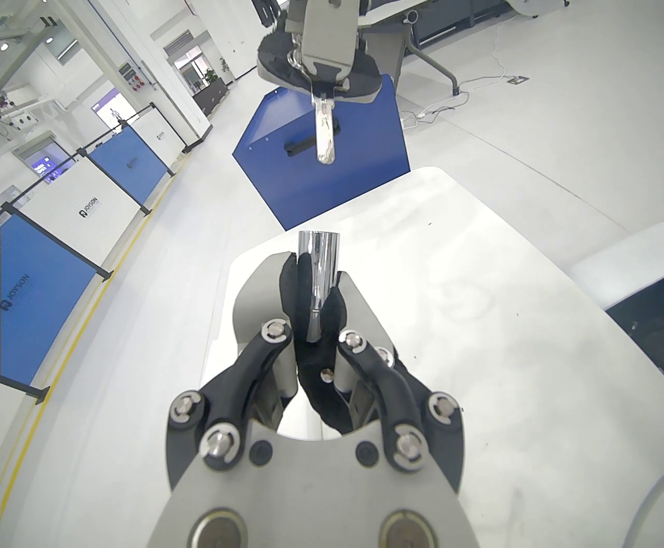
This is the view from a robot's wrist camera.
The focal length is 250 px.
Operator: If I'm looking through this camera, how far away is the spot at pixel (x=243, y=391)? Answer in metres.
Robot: 0.069
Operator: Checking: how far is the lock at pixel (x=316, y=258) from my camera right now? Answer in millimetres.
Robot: 110
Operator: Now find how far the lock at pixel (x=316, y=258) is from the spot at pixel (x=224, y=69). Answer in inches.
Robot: 312.5
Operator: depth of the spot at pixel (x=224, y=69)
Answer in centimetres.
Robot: 578.0
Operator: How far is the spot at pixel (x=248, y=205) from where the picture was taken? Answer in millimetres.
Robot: 2360
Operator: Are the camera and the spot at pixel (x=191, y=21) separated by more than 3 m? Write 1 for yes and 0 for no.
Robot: 1
